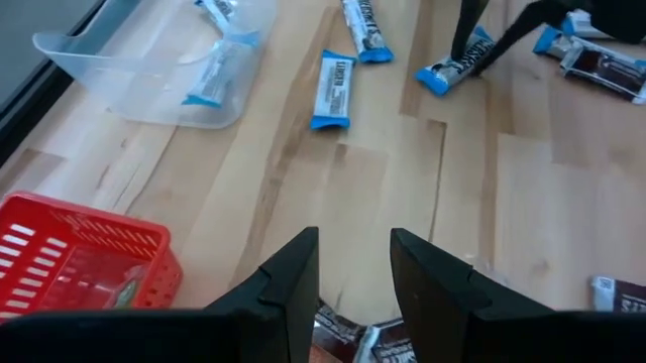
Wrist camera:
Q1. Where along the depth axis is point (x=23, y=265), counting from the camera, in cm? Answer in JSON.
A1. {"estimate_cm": 20.8}

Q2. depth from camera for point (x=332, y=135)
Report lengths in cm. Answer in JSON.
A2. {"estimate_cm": 28.0}

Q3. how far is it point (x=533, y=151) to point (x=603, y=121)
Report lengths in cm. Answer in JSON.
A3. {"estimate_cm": 7.5}

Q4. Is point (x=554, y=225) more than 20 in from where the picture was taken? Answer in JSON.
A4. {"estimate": false}

